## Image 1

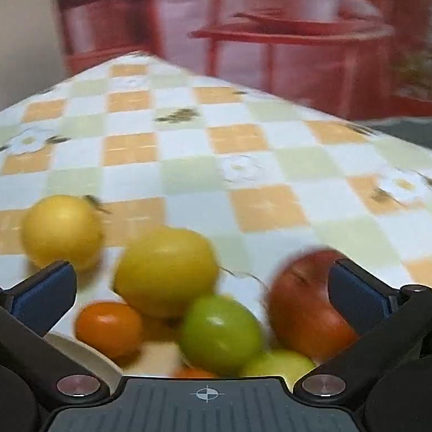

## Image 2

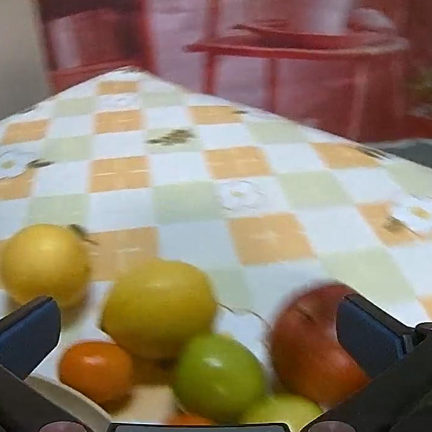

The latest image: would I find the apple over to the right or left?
Right.

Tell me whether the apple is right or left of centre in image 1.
Right.

